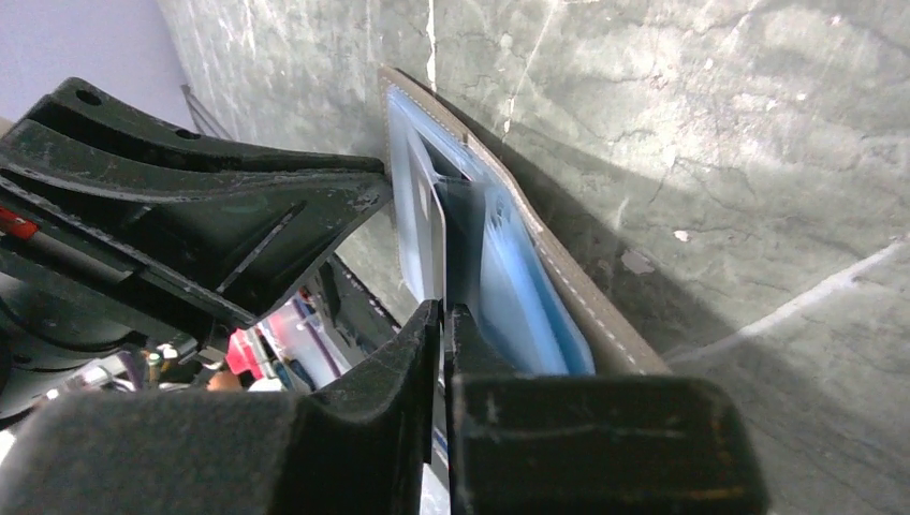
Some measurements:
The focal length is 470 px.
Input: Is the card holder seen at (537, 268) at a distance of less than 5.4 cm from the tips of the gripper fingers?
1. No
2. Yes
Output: 2. Yes
